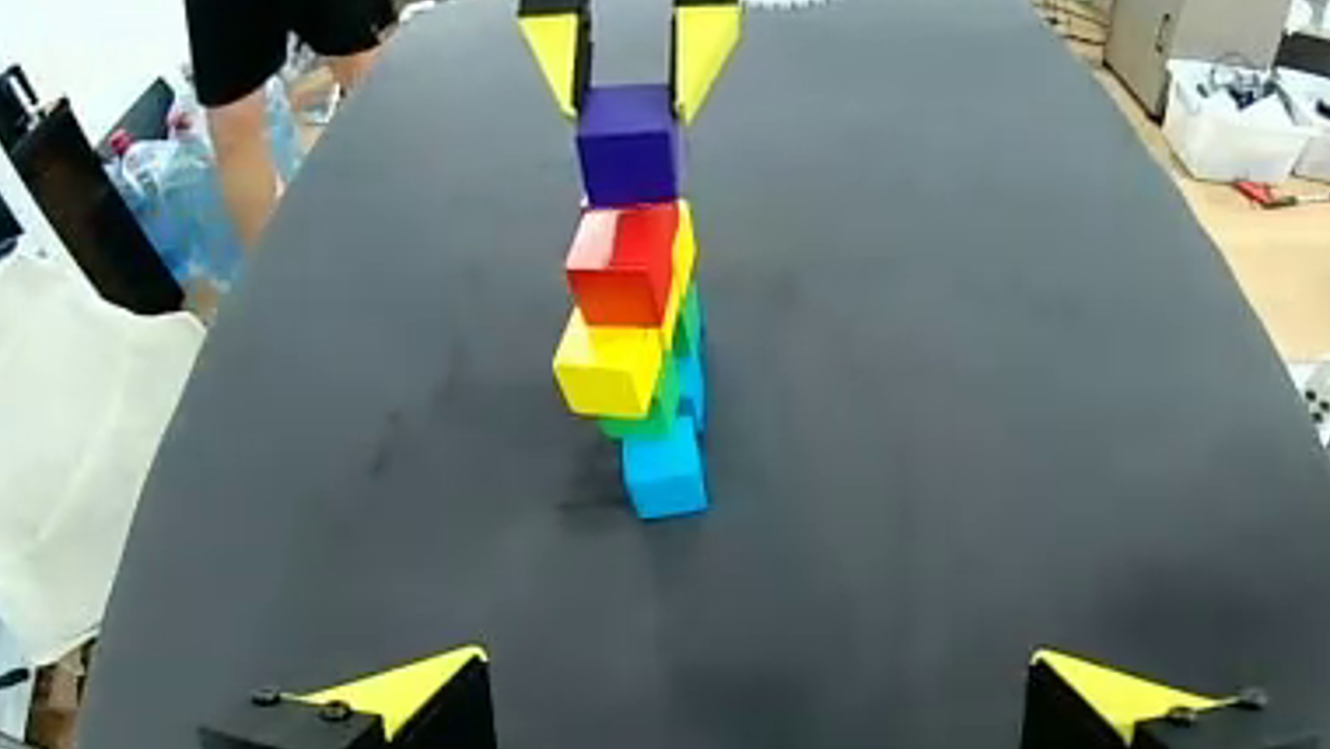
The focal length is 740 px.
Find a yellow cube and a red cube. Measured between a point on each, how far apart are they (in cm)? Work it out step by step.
Yellow cube: pixel (607, 362), depth ≈ 25.6 cm
Red cube: pixel (624, 246), depth ≈ 24.9 cm
Offset across the image ≈ 4.0 cm
Depth offset = 25.6 - 24.9 = 0.7 cm
Straight-line distance = √(offset across the image² + depth offset²) = √(4.0² + 0.7²) = 4.1 cm
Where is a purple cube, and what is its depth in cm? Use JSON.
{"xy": [631, 141], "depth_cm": 21.7}
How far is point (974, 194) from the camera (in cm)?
44.3
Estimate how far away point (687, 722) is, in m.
0.260
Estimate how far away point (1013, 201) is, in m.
0.437
